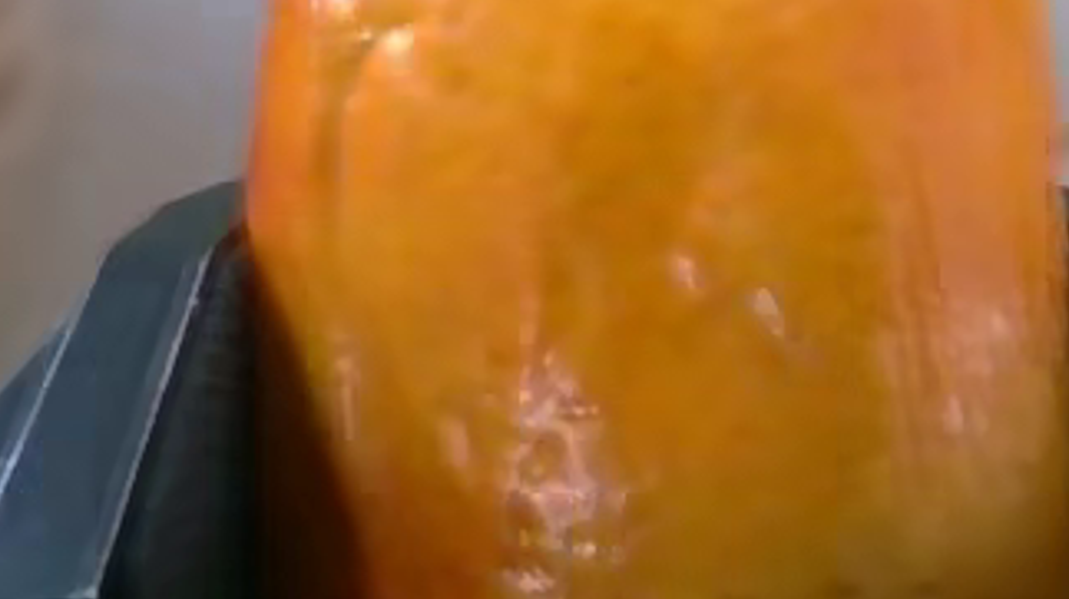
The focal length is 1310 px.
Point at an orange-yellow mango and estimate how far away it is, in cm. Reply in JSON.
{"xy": [670, 226], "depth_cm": 6.3}
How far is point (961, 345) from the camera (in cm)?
6.4
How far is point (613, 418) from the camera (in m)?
0.061
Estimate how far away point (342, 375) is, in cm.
6.7
